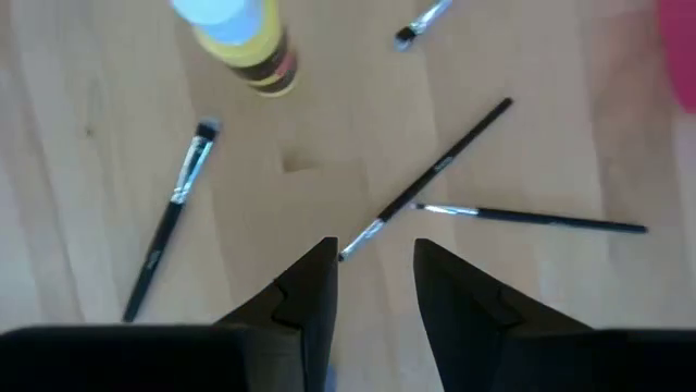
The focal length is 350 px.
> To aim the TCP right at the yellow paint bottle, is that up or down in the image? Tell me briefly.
Needs to go up.
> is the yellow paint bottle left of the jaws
Yep
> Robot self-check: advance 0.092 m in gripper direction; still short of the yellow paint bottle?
Nope
